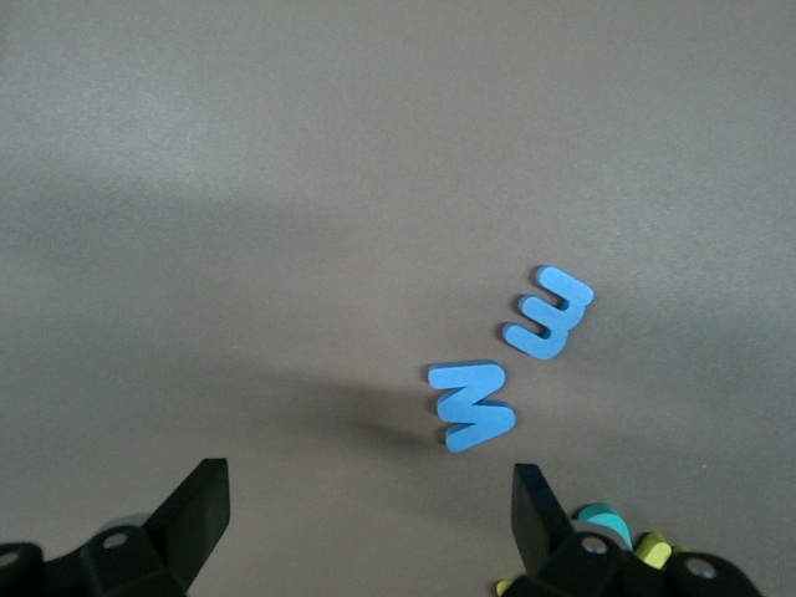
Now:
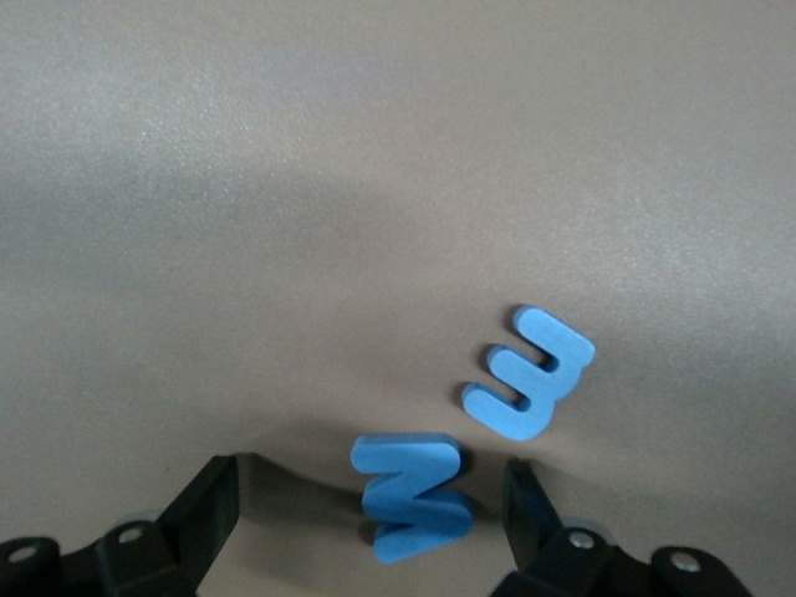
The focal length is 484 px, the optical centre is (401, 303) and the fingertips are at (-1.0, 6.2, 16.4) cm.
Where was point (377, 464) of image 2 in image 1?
[447, 382]
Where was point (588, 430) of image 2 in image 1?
[592, 351]
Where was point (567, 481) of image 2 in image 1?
[580, 388]
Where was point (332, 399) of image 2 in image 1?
[400, 342]
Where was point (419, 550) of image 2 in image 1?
[479, 440]
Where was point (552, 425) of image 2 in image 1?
[567, 347]
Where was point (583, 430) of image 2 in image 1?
[589, 351]
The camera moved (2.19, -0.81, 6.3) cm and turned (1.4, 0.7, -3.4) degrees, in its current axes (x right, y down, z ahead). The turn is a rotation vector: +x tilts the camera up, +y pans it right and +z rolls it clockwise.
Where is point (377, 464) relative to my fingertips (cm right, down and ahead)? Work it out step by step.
In image 1: (447, 382)
Lens distortion: small
With the camera's turn undone = (447, 382) rotated by (-1.4, -0.7, 3.4) degrees = (436, 397)
Disparity in y = 397 - 464 = -67 px
Pixels from centre = 397 - 303 = 94 px
Depth = (focal length * move down - pixels from centre * move ahead) / disparity = (484 * (-0.81) - 94 * 6.3) / (-67) = (-392.04 - 592.2) / (-67) = -984.24 / (-67) = 14.7 cm
Right of the camera = (x - centre x) * depth / focal length = (377 - 401) * 14.7 / 484 = -0.7 cm
Down from the camera = (y - centre y) * depth / focal length = (464 - 303) * 14.7 / 484 = 4.9 cm
From the fingertips = (right, down, depth) - fingertips = (-0.7, 4.9, 14.7) - (-1.0, 6.2, 16.4) = (0.3, -1.3, -1.7) cm
Would the fingertips close on that exact spot? maybe
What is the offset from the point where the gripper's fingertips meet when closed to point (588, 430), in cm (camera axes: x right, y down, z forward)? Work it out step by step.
In image 1: (592, 351)
Lens distortion: small
With the camera's turn undone = (592, 351) rotated by (-1.4, -0.7, 3.4) degrees = (582, 374)
Disparity in y = 374 - 430 = -56 px
Pixels from centre = 374 - 303 = 71 px
Depth = (focal length * move down - pixels from centre * move ahead) / disparity = (484 * (-0.81) - 71 * 6.3) / (-56) = (-392.04 - 447.3) / (-56) = -839.34 / (-56) = 15.0 cm
Right of the camera = (x - centre x) * depth / focal length = (588 - 401) * 15.0 / 484 = 5.8 cm
Down from the camera = (y - centre y) * depth / focal length = (430 - 303) * 15.0 / 484 = 3.9 cm
From the fingertips = (right, down, depth) - fingertips = (5.8, 3.9, 15.0) - (-1.0, 6.2, 16.4) = (6.8, -2.3, -1.4) cm
Would the fingertips close on that exact spot? no
